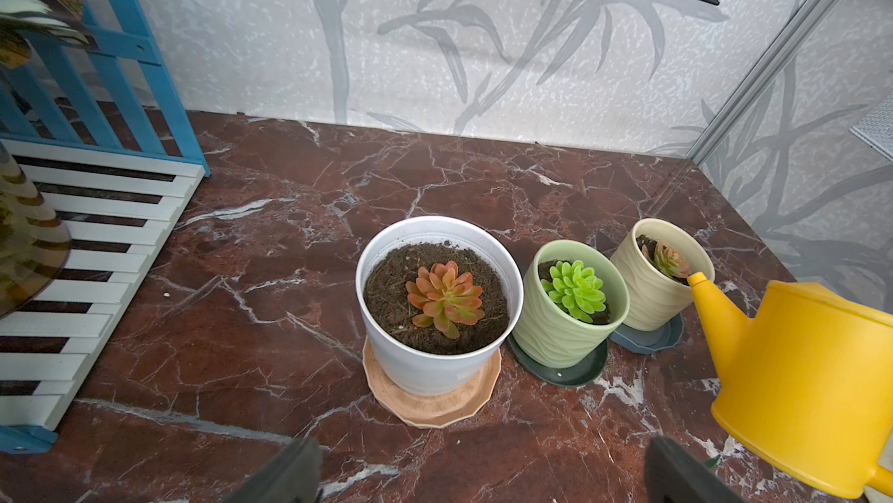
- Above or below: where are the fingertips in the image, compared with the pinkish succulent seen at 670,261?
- below
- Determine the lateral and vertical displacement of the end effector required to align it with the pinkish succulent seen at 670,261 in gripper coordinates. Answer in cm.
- 22.5 cm right, 8.8 cm down
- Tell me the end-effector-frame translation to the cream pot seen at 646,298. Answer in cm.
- 19.2 cm right, 12.0 cm down, 26.7 cm forward
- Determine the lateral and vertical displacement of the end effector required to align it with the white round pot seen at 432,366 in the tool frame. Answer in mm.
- 31 mm left, 73 mm down
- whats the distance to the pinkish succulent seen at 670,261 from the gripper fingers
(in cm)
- ~37.9 cm
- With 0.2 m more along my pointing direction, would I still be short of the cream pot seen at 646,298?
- yes
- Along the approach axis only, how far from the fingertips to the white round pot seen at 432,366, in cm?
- ~11.2 cm
